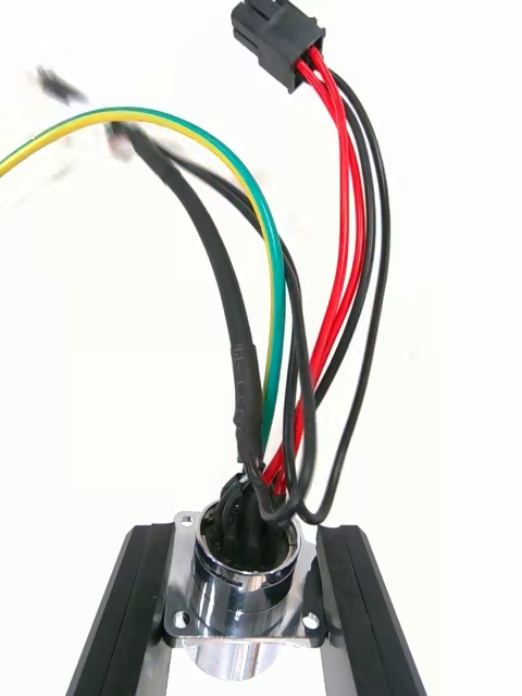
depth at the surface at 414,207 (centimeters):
10.3
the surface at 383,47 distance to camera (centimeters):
10.3
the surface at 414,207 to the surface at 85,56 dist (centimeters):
8.7
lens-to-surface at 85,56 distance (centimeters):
10.1
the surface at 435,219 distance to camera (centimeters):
10.3
